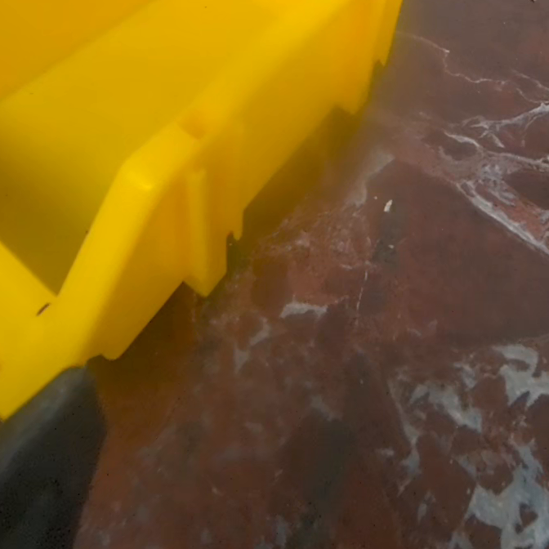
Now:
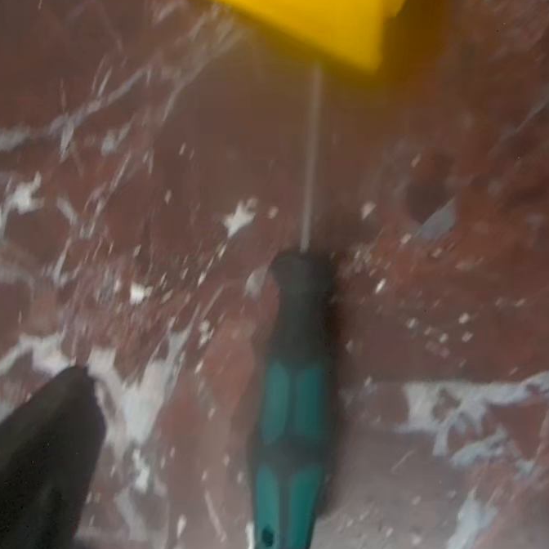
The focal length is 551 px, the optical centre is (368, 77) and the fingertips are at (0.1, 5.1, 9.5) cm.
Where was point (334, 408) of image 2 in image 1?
out of view
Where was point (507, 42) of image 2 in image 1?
[244, 438]
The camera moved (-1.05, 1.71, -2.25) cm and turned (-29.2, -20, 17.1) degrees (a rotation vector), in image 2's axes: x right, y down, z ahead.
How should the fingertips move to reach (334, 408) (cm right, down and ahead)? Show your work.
Same point in image 1: out of view, so can't triangulate
Depth ≈ 19.0 cm
Right of the camera ≈ -1.2 cm
Down from the camera ≈ 10.7 cm
Offset = (right, down, depth) - fingertips = (-1.2, 10.7, 19.0) - (0.1, 5.1, 9.5) = (-1.3, 5.6, 9.5) cm
If I closed now, would that point be between the fingertips? no
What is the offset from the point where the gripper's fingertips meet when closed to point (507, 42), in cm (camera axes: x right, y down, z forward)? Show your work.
Same point in image 1: (244, 438)
Lens distortion: small, but non-square pixels can throw off triangulation
Depth ≈ 20.2 cm
Right of the camera = (x - centre x) · depth / focal length = (507 - 368) · 20.2 / 551 = 5.1 cm
Down from the camera = (y - centre y) · depth / focal length = (42 - 77) · 20.2 / 551 = -1.3 cm
Offset = (right, down, depth) - fingertips = (5.1, -1.3, 20.2) - (0.1, 5.1, 9.5) = (5.0, -6.4, 10.7) cm
If I closed now, would that point be between the fingertips? no
